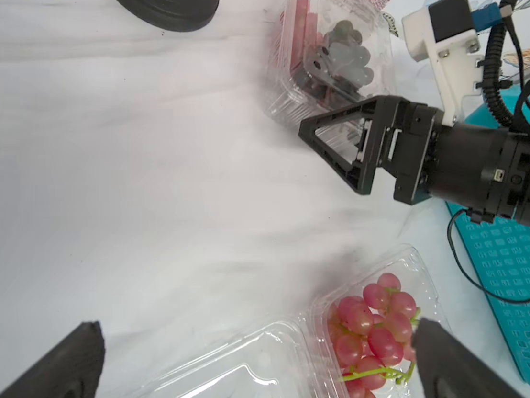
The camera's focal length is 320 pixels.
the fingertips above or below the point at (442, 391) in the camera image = Above.
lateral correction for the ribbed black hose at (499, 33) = Right.
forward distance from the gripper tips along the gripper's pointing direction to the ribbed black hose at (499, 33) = 162 millimetres.
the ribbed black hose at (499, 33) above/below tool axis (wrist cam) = Up by 61 millimetres.
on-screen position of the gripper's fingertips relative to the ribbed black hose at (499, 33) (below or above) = Below.
